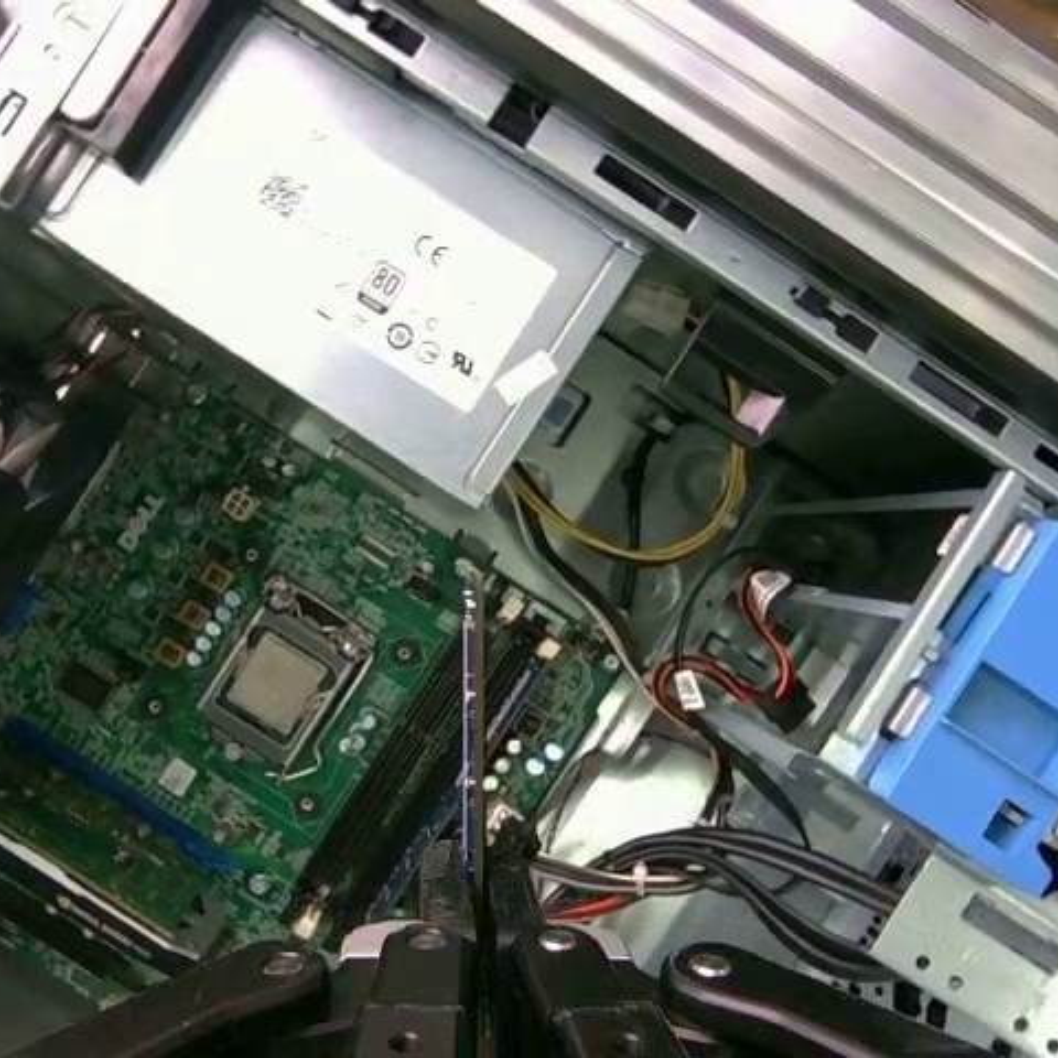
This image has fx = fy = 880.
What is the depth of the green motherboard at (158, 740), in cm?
36.7
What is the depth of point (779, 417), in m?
0.224
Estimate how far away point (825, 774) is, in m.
0.232
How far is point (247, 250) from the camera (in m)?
0.220
